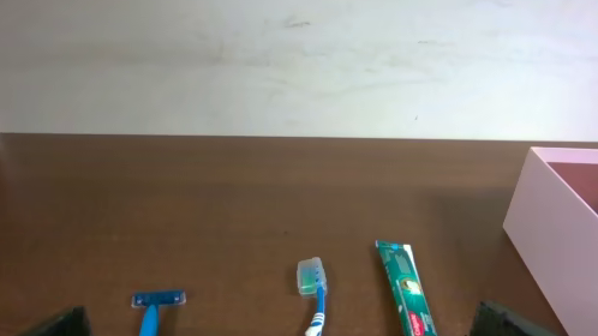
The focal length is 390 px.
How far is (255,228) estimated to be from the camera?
1.349ft

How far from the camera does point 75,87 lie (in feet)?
2.027

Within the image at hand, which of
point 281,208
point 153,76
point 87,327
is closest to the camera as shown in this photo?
point 87,327

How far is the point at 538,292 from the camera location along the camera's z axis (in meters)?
0.330

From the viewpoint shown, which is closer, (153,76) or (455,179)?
(455,179)

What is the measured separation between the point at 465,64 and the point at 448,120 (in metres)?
0.087

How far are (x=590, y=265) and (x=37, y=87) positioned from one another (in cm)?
74.4

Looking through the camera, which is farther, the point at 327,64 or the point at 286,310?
the point at 327,64

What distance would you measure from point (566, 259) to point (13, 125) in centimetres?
79.7

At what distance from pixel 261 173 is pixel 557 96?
45.0 centimetres

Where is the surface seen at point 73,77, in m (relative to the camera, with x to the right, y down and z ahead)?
(-0.358, -0.144, 0.610)

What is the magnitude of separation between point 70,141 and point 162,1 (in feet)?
0.890

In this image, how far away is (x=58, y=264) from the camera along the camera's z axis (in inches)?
14.04

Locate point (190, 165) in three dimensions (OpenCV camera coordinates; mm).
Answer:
(-152, -4, 542)

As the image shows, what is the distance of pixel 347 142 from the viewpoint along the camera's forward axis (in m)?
0.613

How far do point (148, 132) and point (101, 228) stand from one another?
27.2 cm

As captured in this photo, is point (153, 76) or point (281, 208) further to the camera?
point (153, 76)

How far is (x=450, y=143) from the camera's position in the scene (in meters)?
0.607

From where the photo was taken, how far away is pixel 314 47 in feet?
1.878

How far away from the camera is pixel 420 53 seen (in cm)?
56.9

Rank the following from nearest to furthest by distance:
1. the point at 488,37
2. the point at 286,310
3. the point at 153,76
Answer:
the point at 286,310
the point at 488,37
the point at 153,76

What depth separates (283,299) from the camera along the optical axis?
32.2cm

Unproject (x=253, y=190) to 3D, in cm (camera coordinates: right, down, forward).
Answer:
(-5.6, 2.8, 48.1)
